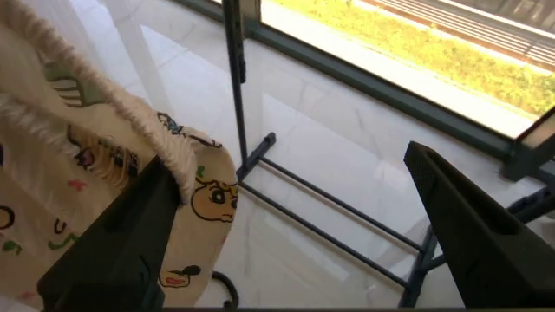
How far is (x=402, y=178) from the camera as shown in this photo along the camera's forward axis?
40.89 inches

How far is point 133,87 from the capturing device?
118.8 centimetres

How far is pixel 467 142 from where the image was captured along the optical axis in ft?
3.651

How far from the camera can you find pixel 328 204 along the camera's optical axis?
0.981 metres

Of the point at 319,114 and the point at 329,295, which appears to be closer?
the point at 329,295

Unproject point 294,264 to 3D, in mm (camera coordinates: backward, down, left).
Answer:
(-875, 343, -57)

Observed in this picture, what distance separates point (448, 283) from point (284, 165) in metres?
0.656

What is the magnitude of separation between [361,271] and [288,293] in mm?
238

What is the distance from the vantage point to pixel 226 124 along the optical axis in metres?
1.113

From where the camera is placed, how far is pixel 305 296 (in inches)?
32.60

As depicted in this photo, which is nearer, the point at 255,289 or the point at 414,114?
the point at 255,289

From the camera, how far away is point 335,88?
4.132ft

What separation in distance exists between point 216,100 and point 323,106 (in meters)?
0.457

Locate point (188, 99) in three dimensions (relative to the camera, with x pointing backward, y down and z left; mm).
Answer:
(-1163, -235, 365)

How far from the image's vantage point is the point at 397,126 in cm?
115.9

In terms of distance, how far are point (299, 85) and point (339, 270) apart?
79.0 cm

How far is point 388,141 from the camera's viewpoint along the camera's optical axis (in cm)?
112.0

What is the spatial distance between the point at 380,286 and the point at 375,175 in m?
0.384

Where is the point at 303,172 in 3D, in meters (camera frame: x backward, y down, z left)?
(-1.041, 0.064, -0.100)

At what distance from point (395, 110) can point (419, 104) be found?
0.099 m
